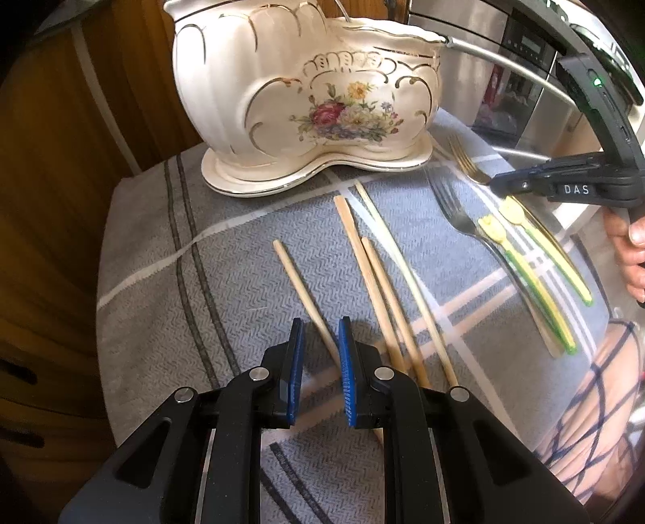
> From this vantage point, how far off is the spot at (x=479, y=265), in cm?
roughly 15.1 centimeters
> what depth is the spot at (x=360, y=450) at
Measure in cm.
roughly 9.9 centimeters
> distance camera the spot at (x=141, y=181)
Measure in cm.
roughly 19.3 centimeters
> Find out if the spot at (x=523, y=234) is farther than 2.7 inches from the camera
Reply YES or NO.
YES
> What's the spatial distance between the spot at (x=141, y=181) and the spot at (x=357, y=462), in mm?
roughly 291 millimeters
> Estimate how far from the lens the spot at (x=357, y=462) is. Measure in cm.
roughly 9.5 centimeters
